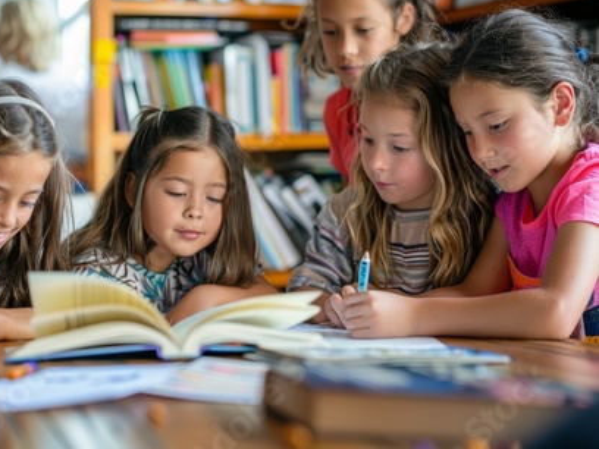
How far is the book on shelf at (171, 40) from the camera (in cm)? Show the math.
Opposite edges: (129, 39), (225, 39)
Real size ≈ 30.3 cm
Size in the image = 225 - 129 = 96 px
Focal length ≈ 940 px
Depth = focal length × real size / size in the image = 940 × 30.3 / 96 = 296.7 cm
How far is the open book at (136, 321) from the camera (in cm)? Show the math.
Opposite edges: (33, 317), (315, 313)
Real size ≈ 31.3 cm
Size in the image = √((315 - 33)² + (317 - 313)²) = 282 px
Depth = focal length × real size / size in the image = 940 × 31.3 / 282 = 104.3 cm
